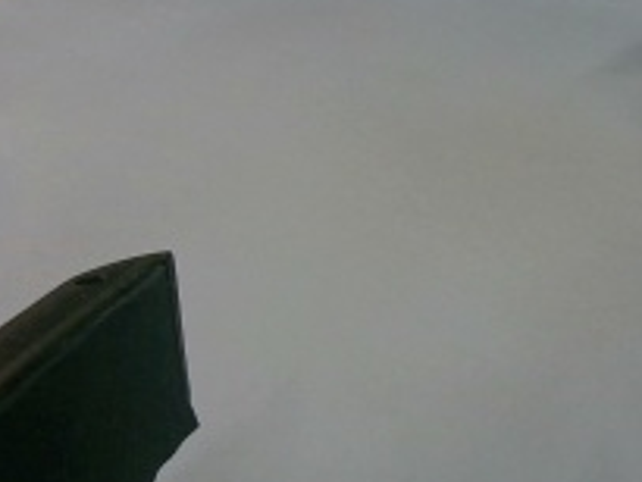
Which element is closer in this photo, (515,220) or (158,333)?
(158,333)

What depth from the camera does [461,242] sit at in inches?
9.64

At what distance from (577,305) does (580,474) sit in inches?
2.61

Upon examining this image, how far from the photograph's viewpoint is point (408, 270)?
0.767 ft

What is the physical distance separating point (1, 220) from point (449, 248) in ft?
0.512

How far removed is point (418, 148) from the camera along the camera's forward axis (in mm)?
299

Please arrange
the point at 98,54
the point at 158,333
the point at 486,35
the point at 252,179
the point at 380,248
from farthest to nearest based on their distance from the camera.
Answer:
1. the point at 486,35
2. the point at 98,54
3. the point at 252,179
4. the point at 380,248
5. the point at 158,333

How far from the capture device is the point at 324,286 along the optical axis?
228mm

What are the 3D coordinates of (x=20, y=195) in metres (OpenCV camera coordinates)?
(-0.106, -0.016, 0.272)

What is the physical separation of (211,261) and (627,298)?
0.467 ft

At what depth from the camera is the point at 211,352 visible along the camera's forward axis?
207mm

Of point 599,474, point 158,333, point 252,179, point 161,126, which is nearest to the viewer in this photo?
point 158,333

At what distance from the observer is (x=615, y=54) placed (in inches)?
15.10

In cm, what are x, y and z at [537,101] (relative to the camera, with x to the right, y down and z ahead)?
(11.0, -7.1, 33.4)

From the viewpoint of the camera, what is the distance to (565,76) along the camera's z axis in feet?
1.178

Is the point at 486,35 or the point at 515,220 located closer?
the point at 515,220

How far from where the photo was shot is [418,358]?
202 millimetres

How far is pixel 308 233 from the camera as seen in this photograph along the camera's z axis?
0.251m

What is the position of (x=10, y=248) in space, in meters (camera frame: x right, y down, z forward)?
(-0.100, 0.003, 0.248)

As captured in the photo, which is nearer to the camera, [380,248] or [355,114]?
[380,248]

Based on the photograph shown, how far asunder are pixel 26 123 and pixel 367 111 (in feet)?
0.477

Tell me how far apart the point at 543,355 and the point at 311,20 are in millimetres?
282

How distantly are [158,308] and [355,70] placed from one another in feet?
0.964
